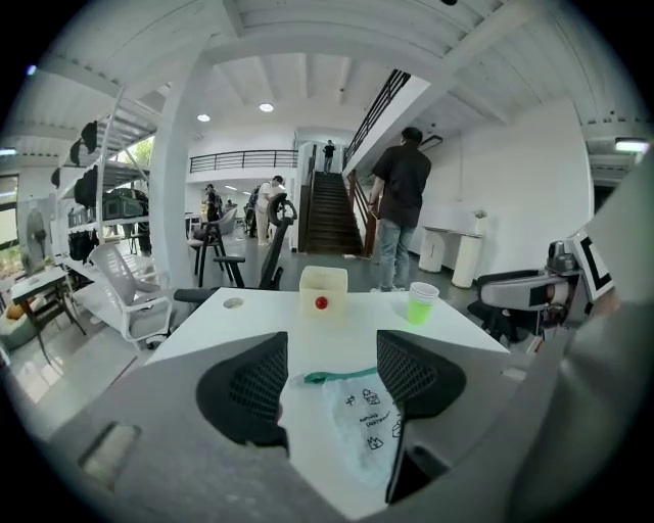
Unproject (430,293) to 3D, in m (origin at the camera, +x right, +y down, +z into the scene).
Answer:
(0.252, 0.090, 0.336)

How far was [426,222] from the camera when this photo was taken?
9.740ft

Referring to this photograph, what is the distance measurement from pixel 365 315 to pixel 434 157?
3.753m

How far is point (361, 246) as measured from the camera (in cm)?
339.1

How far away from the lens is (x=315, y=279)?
421mm

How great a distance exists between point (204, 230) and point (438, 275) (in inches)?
127.98

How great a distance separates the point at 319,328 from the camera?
13.59 inches

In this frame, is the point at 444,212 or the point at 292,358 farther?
the point at 444,212

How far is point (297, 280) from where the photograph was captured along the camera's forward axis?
1.809m

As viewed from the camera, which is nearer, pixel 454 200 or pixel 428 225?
pixel 454 200

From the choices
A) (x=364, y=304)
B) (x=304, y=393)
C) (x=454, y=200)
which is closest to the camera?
(x=304, y=393)

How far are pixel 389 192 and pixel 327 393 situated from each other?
4.389ft

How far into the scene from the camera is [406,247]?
132.8 cm

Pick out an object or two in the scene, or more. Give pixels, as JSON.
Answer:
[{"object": "pouch", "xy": [369, 425]}]

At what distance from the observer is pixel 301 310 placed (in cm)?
38.5

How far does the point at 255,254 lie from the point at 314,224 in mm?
1639

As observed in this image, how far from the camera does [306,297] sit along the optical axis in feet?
1.216

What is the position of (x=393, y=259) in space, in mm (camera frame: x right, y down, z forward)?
(582, 23, 1317)
